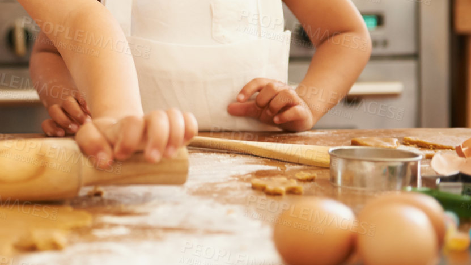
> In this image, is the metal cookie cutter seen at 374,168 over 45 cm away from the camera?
Yes
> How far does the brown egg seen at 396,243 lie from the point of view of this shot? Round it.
76 cm
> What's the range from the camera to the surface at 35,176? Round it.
92 cm
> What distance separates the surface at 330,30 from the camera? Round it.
134 cm
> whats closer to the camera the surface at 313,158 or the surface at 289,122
The surface at 313,158
